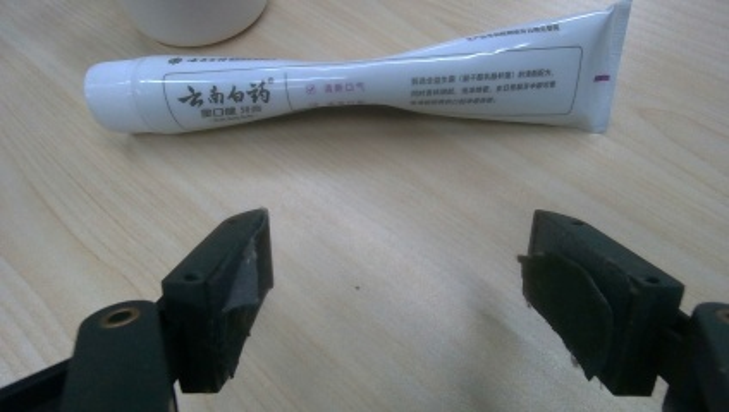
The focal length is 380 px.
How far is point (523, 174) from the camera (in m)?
0.143
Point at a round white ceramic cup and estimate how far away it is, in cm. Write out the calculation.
Position in the image: (181, 21)
Edges: (134, 23), (251, 23)
Apparent size = 251 − 134 = 117 px
Real size ≈ 5.3 cm
Depth = focal length × real size / apparent size = 380 × 5.3 / 117 = 17.2 cm
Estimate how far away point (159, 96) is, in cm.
13.3
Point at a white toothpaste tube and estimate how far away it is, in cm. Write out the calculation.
Position in the image: (526, 72)
Edges: (106, 126), (618, 65)
Apparent size = √((618 − 106)² + (126 − 65)²) = 516 px
Real size ≈ 19.3 cm
Depth = focal length × real size / apparent size = 380 × 19.3 / 516 = 14.2 cm
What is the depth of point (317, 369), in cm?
11.2
